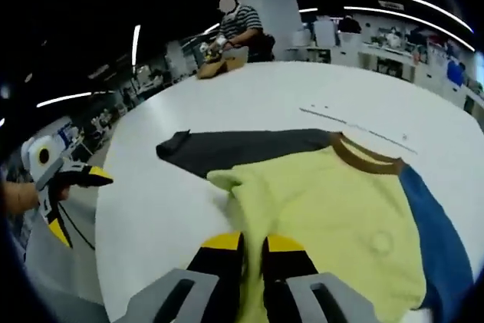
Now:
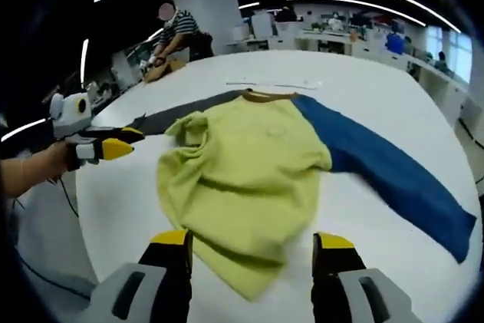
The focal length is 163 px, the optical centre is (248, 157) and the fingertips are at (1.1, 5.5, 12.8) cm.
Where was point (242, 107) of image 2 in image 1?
[332, 170]
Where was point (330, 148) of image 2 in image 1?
[427, 281]
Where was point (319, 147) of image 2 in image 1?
[421, 285]
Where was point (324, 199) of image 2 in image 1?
out of view
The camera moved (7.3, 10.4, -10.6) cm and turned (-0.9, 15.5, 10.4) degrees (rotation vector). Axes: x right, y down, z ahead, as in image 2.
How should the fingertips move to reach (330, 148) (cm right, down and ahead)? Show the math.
In image 1: (427, 281)
Lens distortion: too large to triangulate
Depth by eye ≈ 19.8 cm
Right of the camera ≈ 10.8 cm
Down from the camera ≈ -1.2 cm
From the fingertips = (right, down, depth) - fingertips = (10.8, -1.2, 19.8) - (1.1, 5.5, 12.8) = (9.7, -6.7, 7.0) cm
If I closed now, would that point be between the fingertips? no
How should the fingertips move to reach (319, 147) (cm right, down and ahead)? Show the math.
In image 1: (421, 285)
Lens distortion: too large to triangulate
Depth by eye ≈ 19.7 cm
Right of the camera ≈ 9.2 cm
Down from the camera ≈ -1.3 cm
From the fingertips = (right, down, depth) - fingertips = (9.2, -1.3, 19.7) - (1.1, 5.5, 12.8) = (8.1, -6.8, 6.9) cm
If I closed now, would that point be between the fingertips? no
